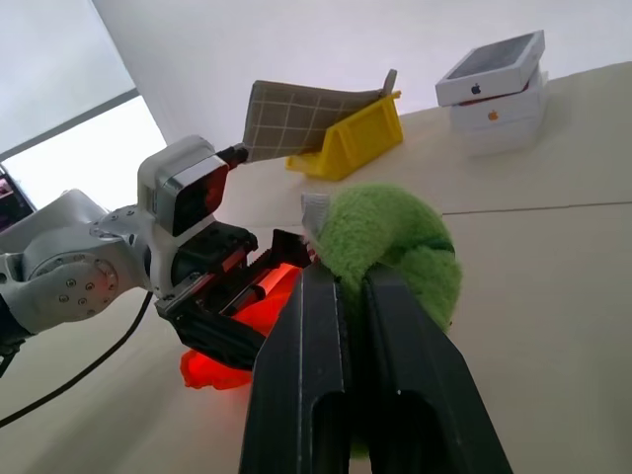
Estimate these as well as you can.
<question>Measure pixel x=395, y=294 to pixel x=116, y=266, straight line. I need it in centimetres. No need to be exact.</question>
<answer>25</answer>
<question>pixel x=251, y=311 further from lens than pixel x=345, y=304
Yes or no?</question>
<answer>yes</answer>
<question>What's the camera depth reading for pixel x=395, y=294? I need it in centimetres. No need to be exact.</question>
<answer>7</answer>
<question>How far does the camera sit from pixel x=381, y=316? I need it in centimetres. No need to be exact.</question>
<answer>7</answer>
